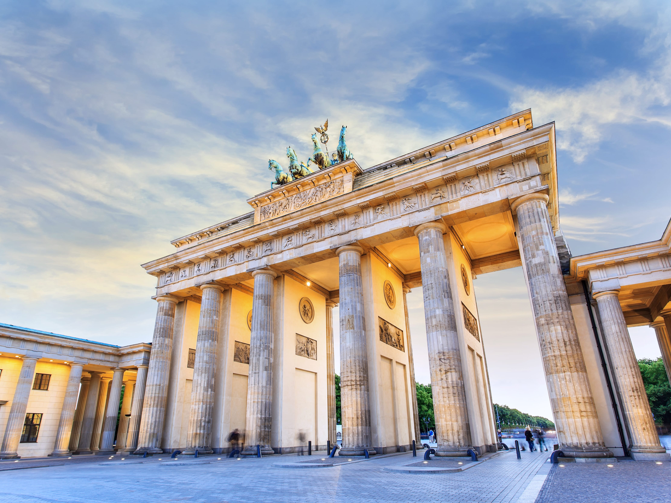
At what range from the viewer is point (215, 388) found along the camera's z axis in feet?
83.4

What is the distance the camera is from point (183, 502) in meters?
7.59

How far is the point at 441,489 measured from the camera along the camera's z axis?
28.8 feet

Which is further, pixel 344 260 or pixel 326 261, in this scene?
pixel 326 261

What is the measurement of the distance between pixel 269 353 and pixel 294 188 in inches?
413

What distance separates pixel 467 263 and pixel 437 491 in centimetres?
1775

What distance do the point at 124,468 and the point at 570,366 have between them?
60.2 ft

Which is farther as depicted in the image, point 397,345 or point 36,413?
point 36,413

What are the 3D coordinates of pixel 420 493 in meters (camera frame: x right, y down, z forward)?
(1.77, 5.08, 8.33)

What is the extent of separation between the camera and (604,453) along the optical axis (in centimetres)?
1362

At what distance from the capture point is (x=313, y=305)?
28.8m

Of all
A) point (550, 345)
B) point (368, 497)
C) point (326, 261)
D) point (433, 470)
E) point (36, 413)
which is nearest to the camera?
point (368, 497)

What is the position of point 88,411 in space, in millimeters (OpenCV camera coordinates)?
(-22153, 14359, 35495)

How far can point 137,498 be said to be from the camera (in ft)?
27.2

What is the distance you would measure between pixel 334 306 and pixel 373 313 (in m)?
9.99

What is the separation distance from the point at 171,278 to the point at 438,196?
2023cm

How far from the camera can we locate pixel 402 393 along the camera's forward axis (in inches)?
932

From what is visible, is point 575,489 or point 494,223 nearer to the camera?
point 575,489

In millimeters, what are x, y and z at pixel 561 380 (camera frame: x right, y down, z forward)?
(8378, 4817, 14786)

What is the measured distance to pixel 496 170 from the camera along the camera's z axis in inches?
752

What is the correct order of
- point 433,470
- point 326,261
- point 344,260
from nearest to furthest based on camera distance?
point 433,470 → point 344,260 → point 326,261

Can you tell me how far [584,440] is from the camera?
13.9m

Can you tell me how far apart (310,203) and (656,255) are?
17303 mm
